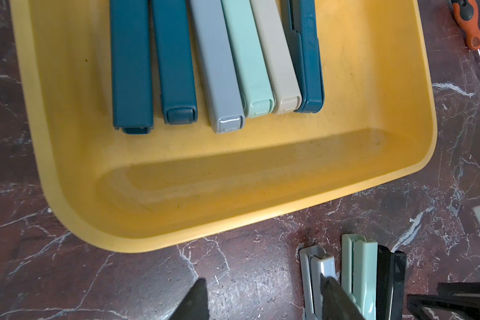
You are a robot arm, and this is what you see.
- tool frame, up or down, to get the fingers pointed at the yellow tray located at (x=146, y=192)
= down
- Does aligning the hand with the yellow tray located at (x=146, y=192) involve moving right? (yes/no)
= No
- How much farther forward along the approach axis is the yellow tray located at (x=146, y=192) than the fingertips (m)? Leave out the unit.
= 0.105
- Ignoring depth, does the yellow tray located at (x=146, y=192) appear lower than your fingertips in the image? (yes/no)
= No
